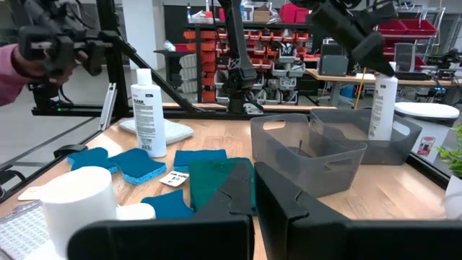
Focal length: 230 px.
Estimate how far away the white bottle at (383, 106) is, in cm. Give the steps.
Actual size ≈ 4.1 cm
Endpoints: (373, 106), (394, 108)
Apparent size = sqrt((394 - 373)^2 + (108 - 106)^2) = 21 px
Distance = focal length * actual size / apparent size = 230 * 4.1 / 21 = 44.9 cm
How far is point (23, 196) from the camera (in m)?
0.36
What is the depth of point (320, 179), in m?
0.36
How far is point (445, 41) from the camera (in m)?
3.97
